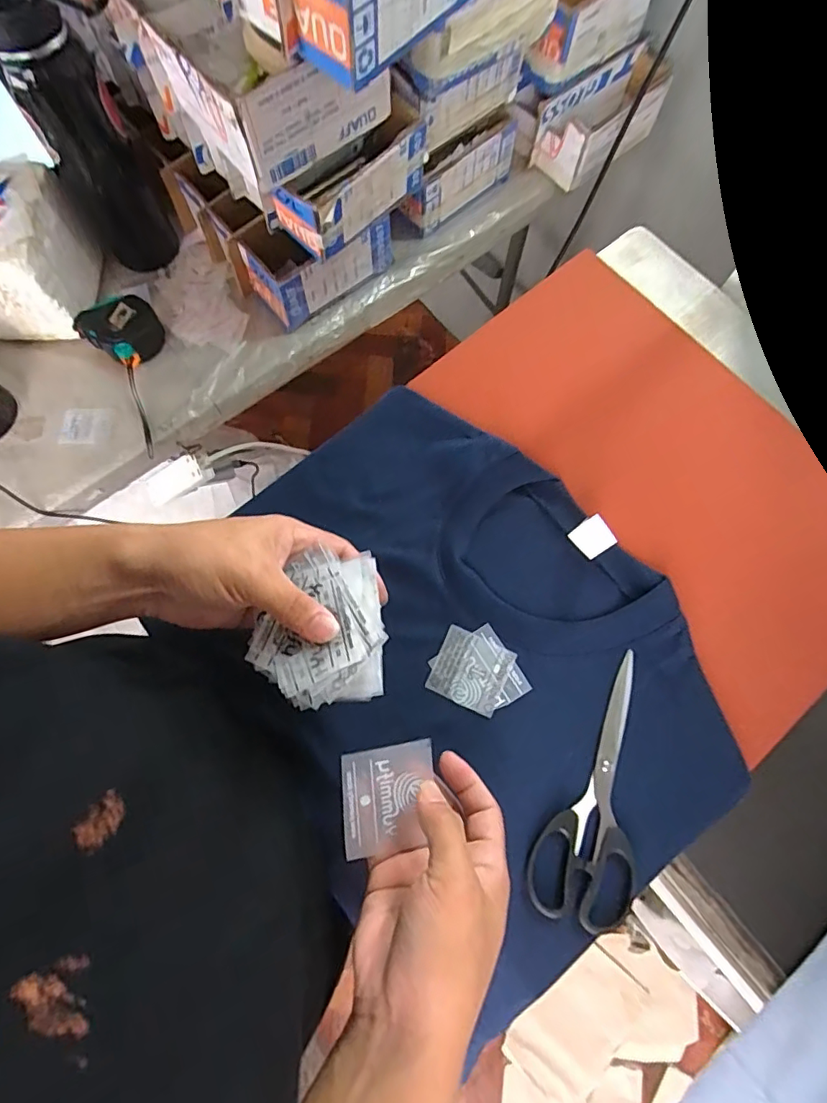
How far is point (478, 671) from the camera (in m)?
0.387
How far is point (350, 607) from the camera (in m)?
0.310
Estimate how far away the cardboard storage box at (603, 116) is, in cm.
65.5
